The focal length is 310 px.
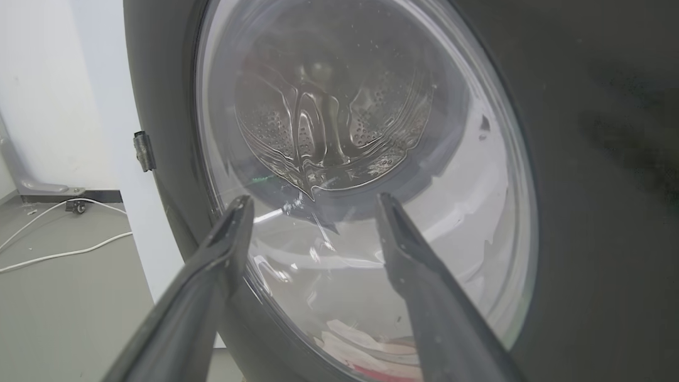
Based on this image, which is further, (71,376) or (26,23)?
(26,23)

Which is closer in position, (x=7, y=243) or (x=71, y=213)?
(x=7, y=243)

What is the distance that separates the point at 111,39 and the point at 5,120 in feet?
3.237

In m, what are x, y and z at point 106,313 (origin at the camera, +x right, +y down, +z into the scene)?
(-0.537, 0.283, 0.679)

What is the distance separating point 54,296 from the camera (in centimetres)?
70.1

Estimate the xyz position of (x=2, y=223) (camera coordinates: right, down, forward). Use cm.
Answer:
(-110.4, 11.0, 91.6)

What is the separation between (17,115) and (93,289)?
25.31 inches

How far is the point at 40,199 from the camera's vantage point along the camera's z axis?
100.5 centimetres

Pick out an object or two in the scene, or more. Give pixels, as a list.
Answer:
- glass [361,156]

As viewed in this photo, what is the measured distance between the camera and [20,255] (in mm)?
808

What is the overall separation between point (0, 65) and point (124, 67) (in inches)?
35.81

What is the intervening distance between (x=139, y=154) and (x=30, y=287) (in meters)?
0.712

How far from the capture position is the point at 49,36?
0.778m

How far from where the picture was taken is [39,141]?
0.923 meters

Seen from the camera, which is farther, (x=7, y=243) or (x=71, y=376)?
(x=7, y=243)

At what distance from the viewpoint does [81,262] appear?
0.809m

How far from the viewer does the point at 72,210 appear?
3.269ft

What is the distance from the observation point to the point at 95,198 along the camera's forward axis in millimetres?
1042
